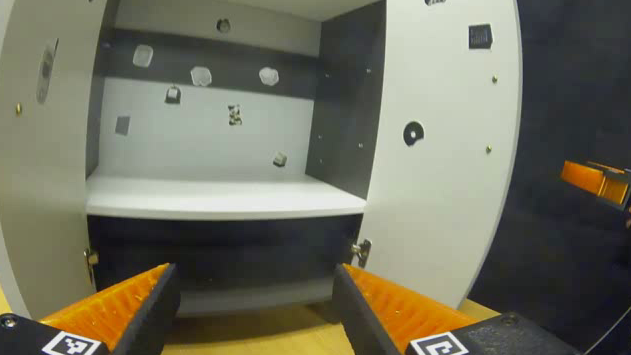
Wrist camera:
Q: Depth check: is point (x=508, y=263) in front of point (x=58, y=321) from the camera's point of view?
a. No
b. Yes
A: a. No
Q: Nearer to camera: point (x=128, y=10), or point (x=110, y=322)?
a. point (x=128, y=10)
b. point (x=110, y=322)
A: b. point (x=110, y=322)
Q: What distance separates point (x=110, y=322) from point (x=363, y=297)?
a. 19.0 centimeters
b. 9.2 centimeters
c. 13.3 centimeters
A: b. 9.2 centimeters
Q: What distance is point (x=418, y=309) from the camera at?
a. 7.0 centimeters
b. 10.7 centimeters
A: b. 10.7 centimeters
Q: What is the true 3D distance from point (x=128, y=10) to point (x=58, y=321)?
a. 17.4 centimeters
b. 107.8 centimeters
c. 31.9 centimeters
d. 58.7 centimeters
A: c. 31.9 centimeters
